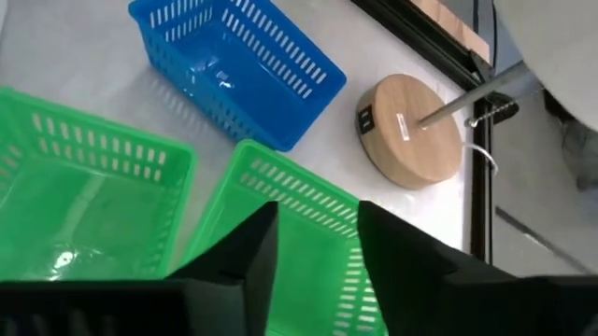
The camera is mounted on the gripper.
I'd like to know which is nearer the camera: the surface at (543, 121) or the surface at (482, 203).

the surface at (482, 203)

depth of the surface at (462, 296)
A rough figure will do.

about 2 inches

How far from the surface at (482, 203) is the surface at (462, 296)? A rough figure will do.

about 16 inches

In this picture, how far from the camera is the surface at (389, 122)? A rough figure will do.

about 13 inches

the surface at (550, 271) further from lens than the surface at (330, 20)
(Y/N)

Y

What's the depth to the surface at (223, 198)? A rough figure will do.

about 9 inches

How far is the surface at (330, 20) to the surface at (550, 271)? A rough figure will do.

about 99 inches

